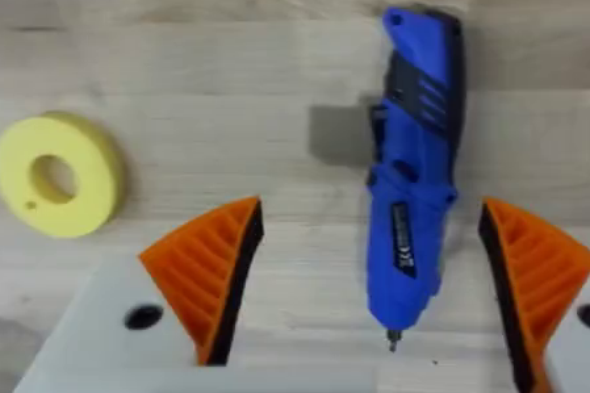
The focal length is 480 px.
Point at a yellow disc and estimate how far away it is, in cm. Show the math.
Position in the image: (57, 134)
Opposite edges: (39, 116), (79, 235)
Size in the image = sqrt((79 - 39)^2 + (235 - 116)^2) = 126 px
True size: about 8.9 cm
Distance from the camera = focal length * true size / size in the image = 480 * 8.9 / 126 = 33.9 cm
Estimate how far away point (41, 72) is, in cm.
32.9
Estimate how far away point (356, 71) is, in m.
0.30
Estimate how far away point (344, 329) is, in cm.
37.3
